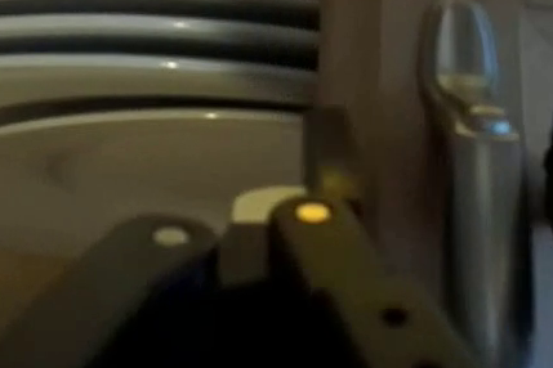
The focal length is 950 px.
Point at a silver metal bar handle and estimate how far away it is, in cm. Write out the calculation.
Position in the image: (485, 227)
Edge pixels: (448, 188), (524, 179)
Size in the image = √((524 − 448)² + (188 − 179)²) = 77 px
True size ≈ 1.3 cm
Distance = focal length × true size ÷ size in the image = 950 × 1.3 ÷ 77 = 16.0 cm
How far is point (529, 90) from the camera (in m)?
0.184
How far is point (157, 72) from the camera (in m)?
0.210
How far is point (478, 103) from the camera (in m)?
0.170
